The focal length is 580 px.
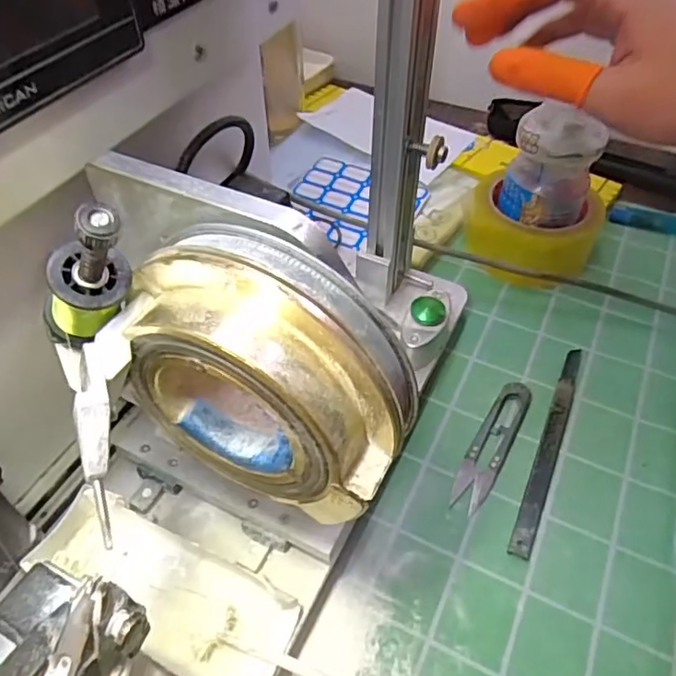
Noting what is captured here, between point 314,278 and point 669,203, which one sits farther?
point 669,203

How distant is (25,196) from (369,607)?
0.852ft

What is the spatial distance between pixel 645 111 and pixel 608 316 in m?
0.21

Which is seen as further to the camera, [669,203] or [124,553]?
[669,203]

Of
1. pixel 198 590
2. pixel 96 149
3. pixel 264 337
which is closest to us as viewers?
pixel 264 337

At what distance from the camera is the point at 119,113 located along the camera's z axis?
0.854 feet

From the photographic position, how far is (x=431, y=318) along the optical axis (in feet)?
1.25

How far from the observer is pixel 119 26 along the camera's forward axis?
9.11 inches

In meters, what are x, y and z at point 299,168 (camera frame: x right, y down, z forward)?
(-0.036, -0.161, 0.551)

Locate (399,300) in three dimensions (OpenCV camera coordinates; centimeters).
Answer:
(4.6, -2.8, 43.8)

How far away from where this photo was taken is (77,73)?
0.22 metres

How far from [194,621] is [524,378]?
266mm

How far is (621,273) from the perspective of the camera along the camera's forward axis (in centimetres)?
47.8

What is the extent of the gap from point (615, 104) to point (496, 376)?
196 mm

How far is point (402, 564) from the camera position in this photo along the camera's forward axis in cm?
33.0

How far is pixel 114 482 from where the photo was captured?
1.115 feet

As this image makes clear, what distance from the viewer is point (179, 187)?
0.690ft

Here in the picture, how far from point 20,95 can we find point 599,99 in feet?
0.82

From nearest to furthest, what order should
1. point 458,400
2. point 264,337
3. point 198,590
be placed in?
point 264,337 < point 198,590 < point 458,400

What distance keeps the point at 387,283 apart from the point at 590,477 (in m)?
0.19

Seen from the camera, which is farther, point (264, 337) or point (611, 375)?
point (611, 375)

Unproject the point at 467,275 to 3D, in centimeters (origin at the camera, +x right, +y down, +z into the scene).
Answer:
(10.7, -5.1, 47.9)

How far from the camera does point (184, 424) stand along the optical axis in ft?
0.78
